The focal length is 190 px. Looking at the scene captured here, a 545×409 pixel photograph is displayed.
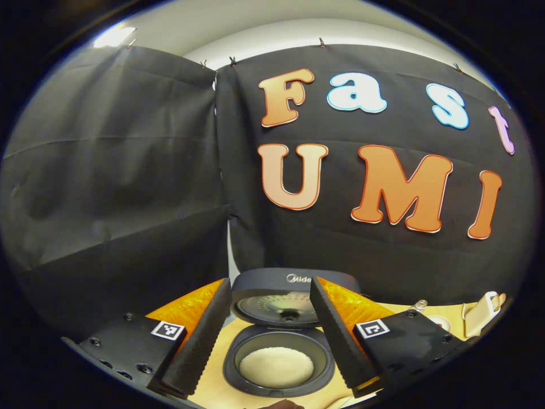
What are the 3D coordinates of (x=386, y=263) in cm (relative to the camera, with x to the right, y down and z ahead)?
(43.2, 24.7, 55.0)

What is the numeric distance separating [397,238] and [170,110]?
1.120 metres

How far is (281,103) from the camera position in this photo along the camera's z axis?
0.711 m

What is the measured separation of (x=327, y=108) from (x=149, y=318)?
2.601 ft

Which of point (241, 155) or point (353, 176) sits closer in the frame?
point (353, 176)

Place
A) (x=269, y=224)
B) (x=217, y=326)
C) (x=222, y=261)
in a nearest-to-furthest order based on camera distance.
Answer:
1. (x=217, y=326)
2. (x=269, y=224)
3. (x=222, y=261)

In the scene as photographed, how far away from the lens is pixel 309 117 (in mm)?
653

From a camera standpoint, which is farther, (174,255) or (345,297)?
(174,255)

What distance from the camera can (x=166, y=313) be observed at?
0.075 m

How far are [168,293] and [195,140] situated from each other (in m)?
0.862

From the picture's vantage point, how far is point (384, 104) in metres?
0.470

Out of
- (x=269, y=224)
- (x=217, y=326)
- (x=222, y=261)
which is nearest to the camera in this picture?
(x=217, y=326)

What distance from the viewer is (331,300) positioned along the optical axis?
103mm

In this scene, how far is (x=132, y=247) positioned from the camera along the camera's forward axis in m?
0.492

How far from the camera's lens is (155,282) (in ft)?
1.932

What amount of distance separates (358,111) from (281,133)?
347 mm

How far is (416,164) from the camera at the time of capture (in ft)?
1.480

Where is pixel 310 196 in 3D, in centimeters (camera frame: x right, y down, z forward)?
(15.3, -3.7, 70.9)

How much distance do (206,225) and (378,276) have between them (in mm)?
828

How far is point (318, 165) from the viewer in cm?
66.2

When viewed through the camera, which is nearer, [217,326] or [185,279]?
[217,326]

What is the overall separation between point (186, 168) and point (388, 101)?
90.2cm

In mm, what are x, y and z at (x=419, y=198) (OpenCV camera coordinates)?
(492, -25, 461)
